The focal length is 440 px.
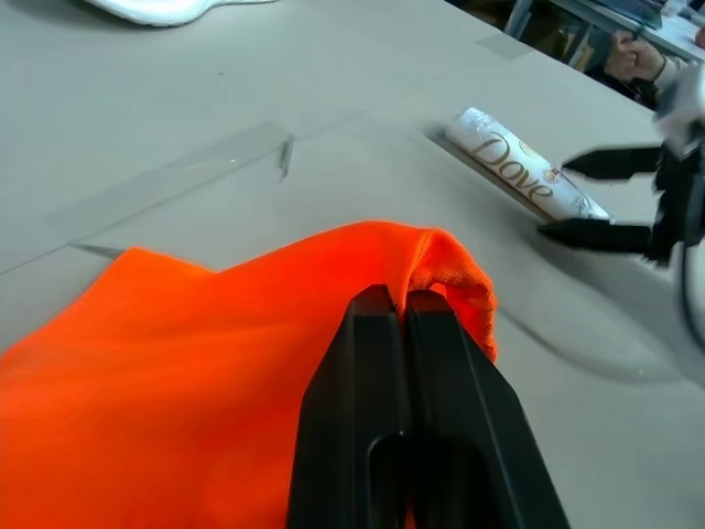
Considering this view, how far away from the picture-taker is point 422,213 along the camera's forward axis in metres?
0.300

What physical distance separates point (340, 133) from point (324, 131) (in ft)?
0.043

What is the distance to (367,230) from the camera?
11.9cm

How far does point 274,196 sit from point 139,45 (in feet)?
0.665

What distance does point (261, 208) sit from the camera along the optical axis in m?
0.264

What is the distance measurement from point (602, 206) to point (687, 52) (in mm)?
1011

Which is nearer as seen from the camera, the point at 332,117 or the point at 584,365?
the point at 584,365

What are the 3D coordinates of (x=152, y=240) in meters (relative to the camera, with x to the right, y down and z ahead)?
(-0.106, -0.014, 0.227)

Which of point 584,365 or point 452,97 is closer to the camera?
point 584,365

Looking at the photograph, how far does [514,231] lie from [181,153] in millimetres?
235

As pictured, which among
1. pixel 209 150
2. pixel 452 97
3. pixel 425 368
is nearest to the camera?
pixel 425 368

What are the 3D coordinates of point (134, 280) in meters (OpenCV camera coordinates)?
(-0.101, 0.006, 0.198)

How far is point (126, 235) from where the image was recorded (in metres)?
0.226

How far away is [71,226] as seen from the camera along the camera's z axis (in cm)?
22.1

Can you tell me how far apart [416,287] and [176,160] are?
23.4cm

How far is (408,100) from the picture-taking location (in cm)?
40.5

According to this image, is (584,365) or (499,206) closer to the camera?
(584,365)

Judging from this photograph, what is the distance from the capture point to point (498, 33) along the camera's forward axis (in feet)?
2.027

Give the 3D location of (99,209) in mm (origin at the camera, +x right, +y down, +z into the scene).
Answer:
(-137, -31, 232)

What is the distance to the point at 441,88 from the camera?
1.448 feet

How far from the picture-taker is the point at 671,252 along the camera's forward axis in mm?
273

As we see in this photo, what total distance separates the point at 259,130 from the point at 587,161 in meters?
0.245

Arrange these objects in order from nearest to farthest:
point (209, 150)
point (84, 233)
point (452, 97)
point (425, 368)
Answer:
1. point (425, 368)
2. point (84, 233)
3. point (209, 150)
4. point (452, 97)
